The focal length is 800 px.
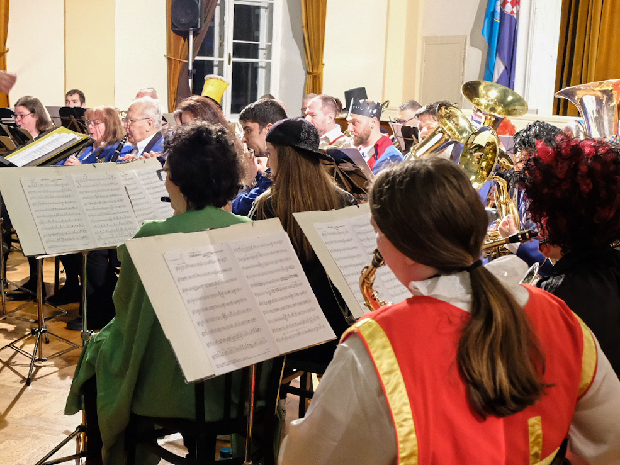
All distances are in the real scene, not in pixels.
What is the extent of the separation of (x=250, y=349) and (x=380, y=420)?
625 millimetres

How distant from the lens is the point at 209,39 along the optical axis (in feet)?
29.3

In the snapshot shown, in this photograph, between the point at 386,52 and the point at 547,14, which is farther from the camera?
the point at 386,52

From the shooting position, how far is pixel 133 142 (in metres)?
4.74

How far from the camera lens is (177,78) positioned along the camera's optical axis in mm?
8429

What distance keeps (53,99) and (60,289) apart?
141 inches

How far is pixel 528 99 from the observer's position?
784 cm

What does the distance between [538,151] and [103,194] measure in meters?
1.63

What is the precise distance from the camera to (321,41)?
355 inches

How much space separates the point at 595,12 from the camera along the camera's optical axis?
7452 mm

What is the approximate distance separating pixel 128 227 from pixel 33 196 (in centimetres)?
36

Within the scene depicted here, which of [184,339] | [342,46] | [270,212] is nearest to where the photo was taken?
[184,339]

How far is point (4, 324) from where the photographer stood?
4.37 meters

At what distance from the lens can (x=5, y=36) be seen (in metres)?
7.62

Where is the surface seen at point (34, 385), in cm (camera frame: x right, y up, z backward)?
(-124, -69, -349)

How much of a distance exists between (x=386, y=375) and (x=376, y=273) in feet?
3.38

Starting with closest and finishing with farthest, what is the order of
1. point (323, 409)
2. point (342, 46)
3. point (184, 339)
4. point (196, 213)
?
1. point (323, 409)
2. point (184, 339)
3. point (196, 213)
4. point (342, 46)

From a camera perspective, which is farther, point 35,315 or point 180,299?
point 35,315

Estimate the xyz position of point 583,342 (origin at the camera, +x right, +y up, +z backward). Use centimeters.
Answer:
(45, -18, -135)

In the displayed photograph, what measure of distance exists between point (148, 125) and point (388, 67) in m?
5.21

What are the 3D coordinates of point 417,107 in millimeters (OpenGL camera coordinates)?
(957, 1124, -7259)

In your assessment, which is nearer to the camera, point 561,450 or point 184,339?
point 561,450

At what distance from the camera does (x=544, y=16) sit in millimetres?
7631
